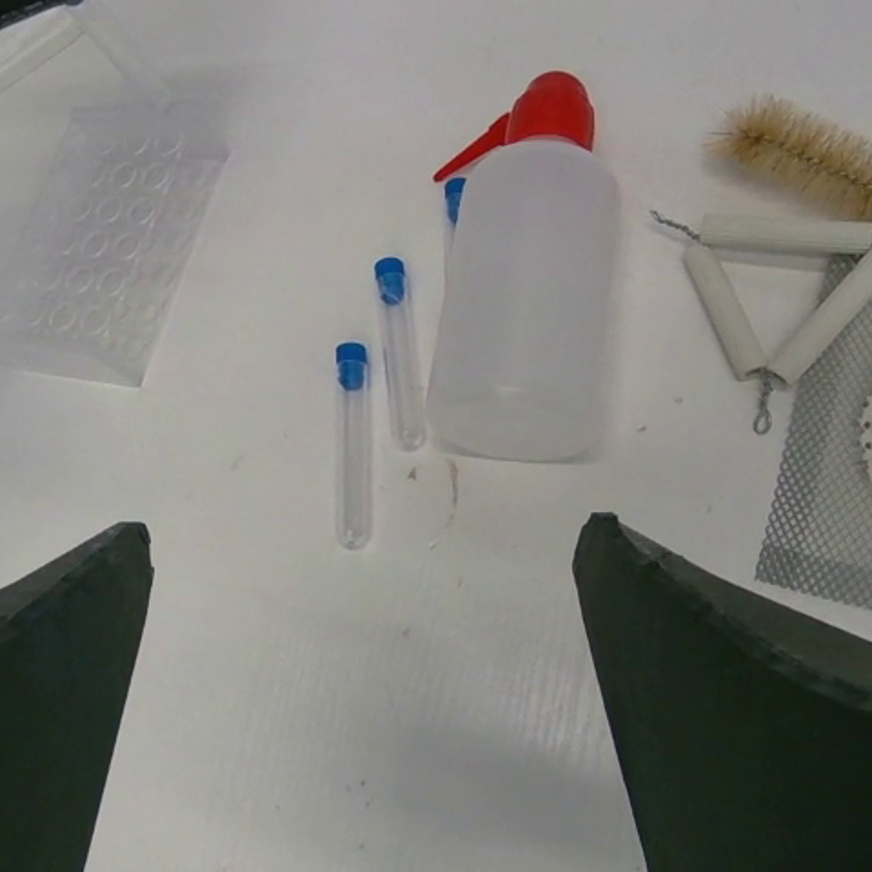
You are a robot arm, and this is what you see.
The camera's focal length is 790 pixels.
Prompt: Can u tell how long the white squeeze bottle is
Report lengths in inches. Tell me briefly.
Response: About 5.7 inches, I think.

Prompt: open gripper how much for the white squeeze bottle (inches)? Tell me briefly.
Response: Something like 2.2 inches.

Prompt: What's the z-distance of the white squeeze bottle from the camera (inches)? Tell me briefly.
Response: 9.7 inches from the camera.

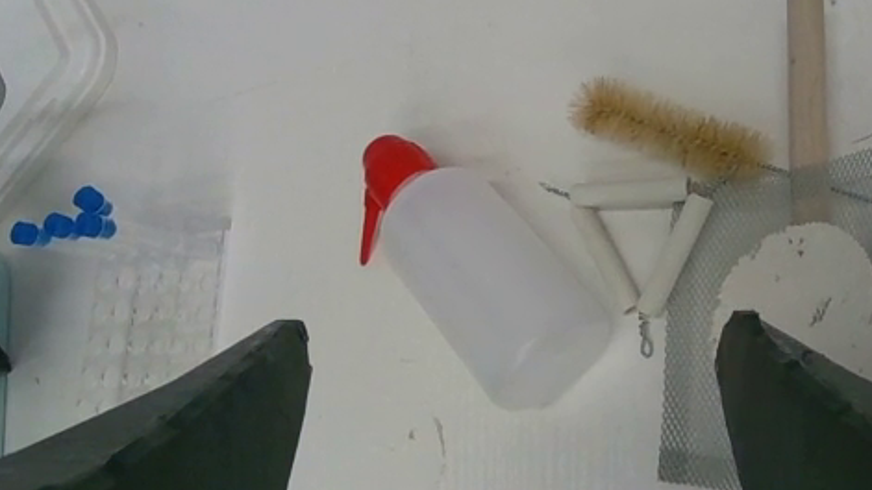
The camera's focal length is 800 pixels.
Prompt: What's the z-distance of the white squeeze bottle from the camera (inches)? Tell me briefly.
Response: 12.5 inches from the camera.

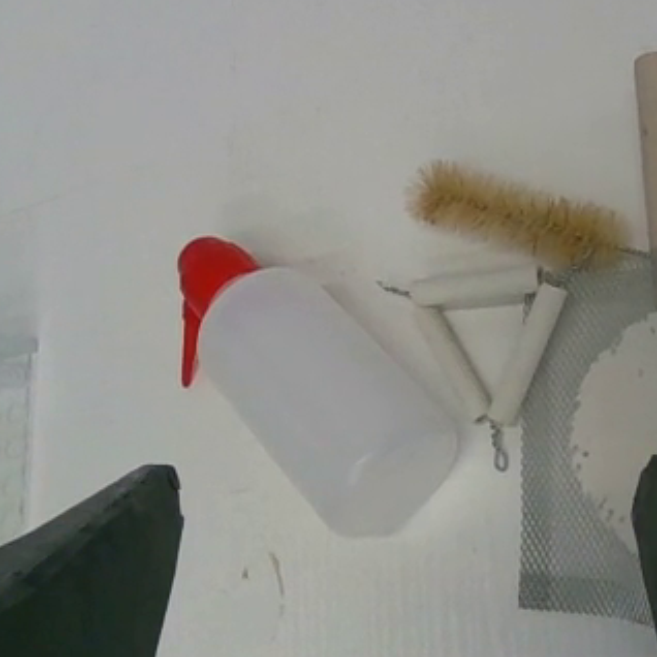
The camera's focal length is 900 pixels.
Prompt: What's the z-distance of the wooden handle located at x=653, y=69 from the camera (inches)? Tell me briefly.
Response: 12.5 inches from the camera.

